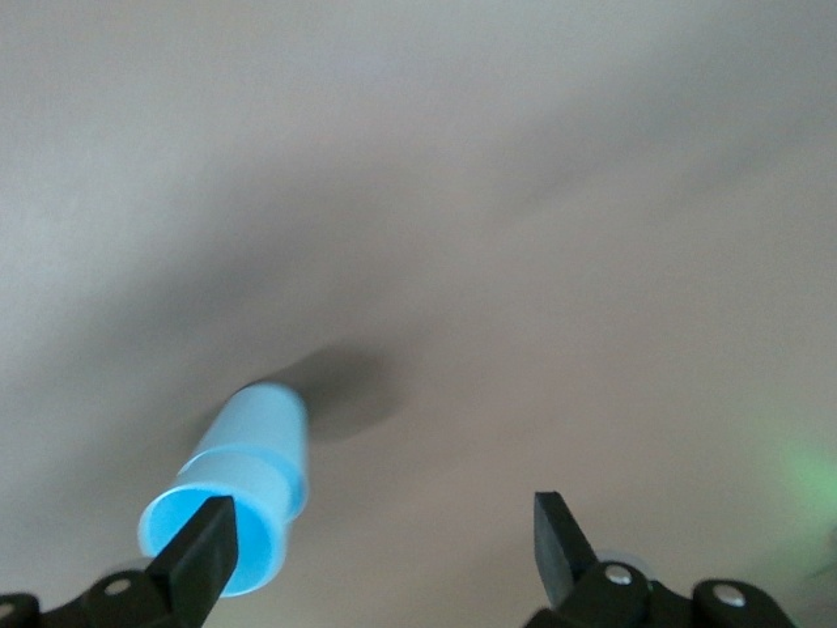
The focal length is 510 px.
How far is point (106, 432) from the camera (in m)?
0.379
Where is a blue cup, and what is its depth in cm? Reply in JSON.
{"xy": [251, 458], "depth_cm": 26.1}
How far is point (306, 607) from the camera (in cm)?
48.5
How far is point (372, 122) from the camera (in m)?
0.299
